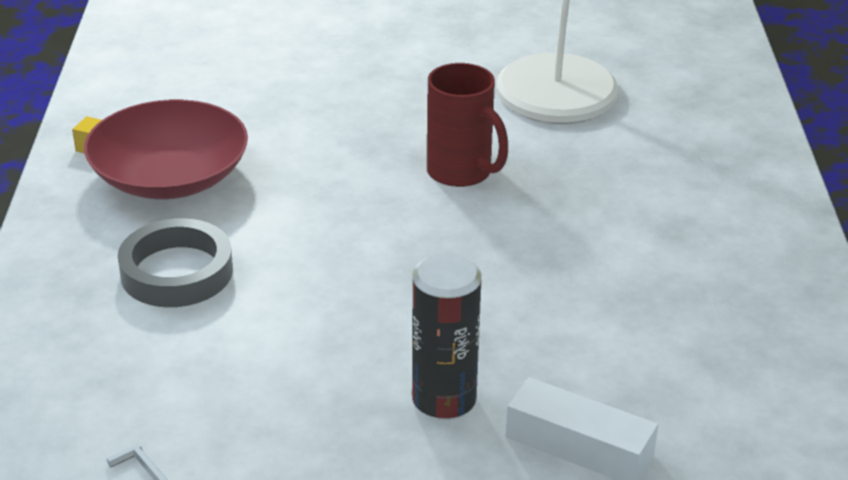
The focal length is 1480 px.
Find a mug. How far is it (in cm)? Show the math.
Location: (463, 125)
Edges: (467, 63), (467, 185)
Apparent span = 185 − 63 = 122 px
True span ≈ 12.0 cm
Depth = focal length × true span / apparent span = 1480 × 12.0 / 122 = 145.6 cm
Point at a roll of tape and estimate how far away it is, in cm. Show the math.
Location: (180, 285)
Edges: (119, 267), (231, 258)
Apparent span = √((231 − 119)² + (267 − 258)²) = 112 px
True span ≈ 9.9 cm
Depth = focal length × true span / apparent span = 1480 × 9.9 / 112 = 130.8 cm
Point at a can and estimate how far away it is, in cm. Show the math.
Location: (445, 335)
Edges: (412, 337), (478, 337)
Apparent span = 478 − 412 = 66 px
True span ≈ 5.1 cm
Depth = focal length × true span / apparent span = 1480 × 5.1 / 66 = 114.4 cm
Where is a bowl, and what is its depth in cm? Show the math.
Location: (166, 147)
Edges: (84, 149), (244, 149)
Apparent span = 244 − 84 = 160 px
True span ≈ 15.5 cm
Depth = focal length × true span / apparent span = 1480 × 15.5 / 160 = 143.4 cm
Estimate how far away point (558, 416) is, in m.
1.15
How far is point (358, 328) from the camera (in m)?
1.29
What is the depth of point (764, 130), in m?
1.55
